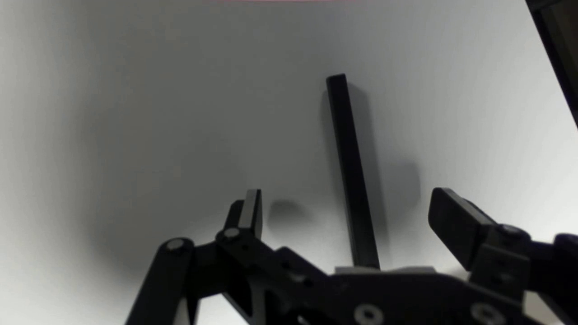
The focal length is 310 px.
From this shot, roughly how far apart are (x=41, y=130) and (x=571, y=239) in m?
0.225

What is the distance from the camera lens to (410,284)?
3.30 inches

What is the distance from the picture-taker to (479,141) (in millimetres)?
169

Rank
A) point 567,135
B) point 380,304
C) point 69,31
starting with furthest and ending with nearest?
point 567,135 → point 69,31 → point 380,304

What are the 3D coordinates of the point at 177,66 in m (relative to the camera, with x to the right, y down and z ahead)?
(-0.053, -0.048, 0.153)

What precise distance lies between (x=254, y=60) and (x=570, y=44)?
0.562ft

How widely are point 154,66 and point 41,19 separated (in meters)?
0.055

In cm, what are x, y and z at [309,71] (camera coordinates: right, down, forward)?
(1.3, -4.7, 15.8)

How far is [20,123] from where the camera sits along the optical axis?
0.497 ft

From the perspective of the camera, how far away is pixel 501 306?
73 mm

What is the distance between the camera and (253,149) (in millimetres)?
161

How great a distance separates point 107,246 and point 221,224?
0.198ft

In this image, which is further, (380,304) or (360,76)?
(360,76)

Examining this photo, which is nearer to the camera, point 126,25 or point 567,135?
point 126,25

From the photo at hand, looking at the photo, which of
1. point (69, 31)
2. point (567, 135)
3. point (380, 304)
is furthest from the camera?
point (567, 135)

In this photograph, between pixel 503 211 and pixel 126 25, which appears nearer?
pixel 126 25

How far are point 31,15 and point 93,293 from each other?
0.141 meters

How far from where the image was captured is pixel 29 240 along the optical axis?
159mm

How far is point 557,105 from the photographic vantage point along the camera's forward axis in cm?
16.9

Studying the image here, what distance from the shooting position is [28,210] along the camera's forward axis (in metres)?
0.157

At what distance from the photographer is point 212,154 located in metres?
0.160

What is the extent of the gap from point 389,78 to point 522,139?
82 mm

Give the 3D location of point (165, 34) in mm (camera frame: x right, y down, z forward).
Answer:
(-58, -62, 151)
